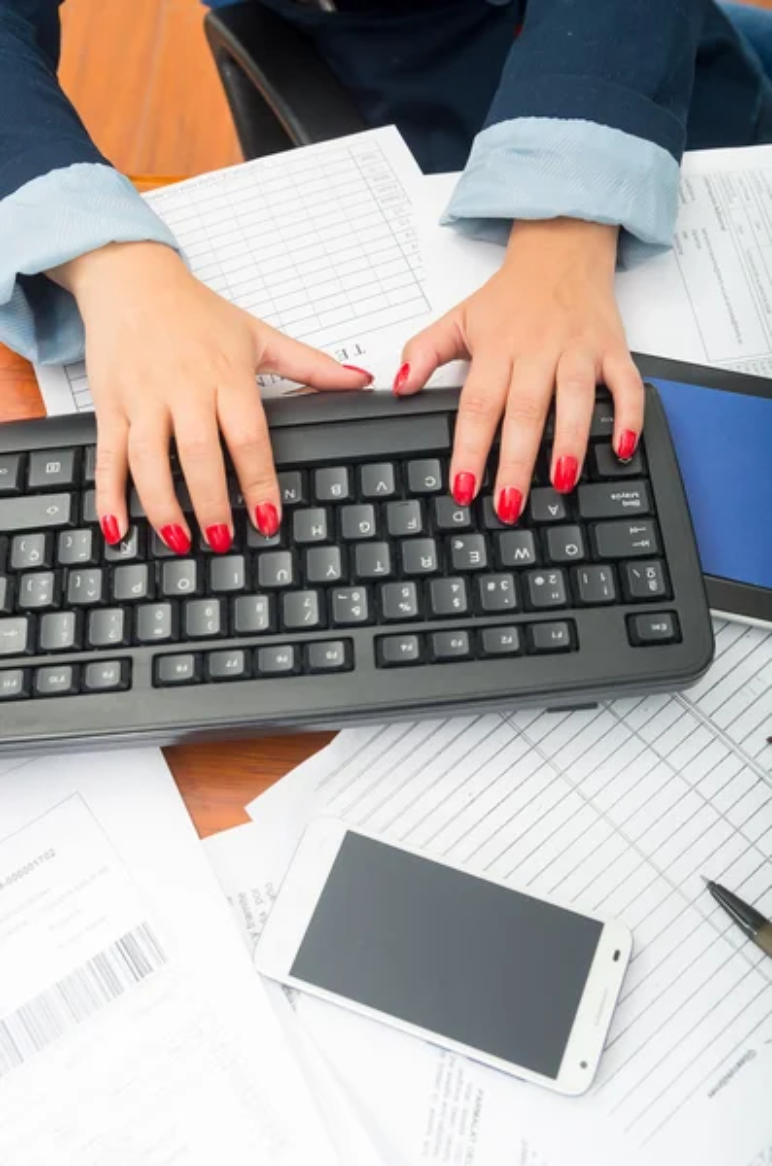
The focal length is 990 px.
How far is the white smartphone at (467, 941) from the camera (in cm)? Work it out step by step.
Edge pixels: (277, 891), (614, 1014)
True span across the line of sight ≈ 15.7 cm
Span in pixels = √((614 - 277)² + (1014 - 891)²) = 359 px
Depth = focal length × true span / span in pixels = 990 × 15.7 / 359 = 43.3 cm
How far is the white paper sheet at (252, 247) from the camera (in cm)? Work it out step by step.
Edge pixels: (36, 368), (409, 338)
True span across the line of sight ≈ 22.4 cm
Span in pixels = √((409 - 36)² + (368 - 338)²) = 374 px
Depth = focal length × true span / span in pixels = 990 × 22.4 / 374 = 59.3 cm
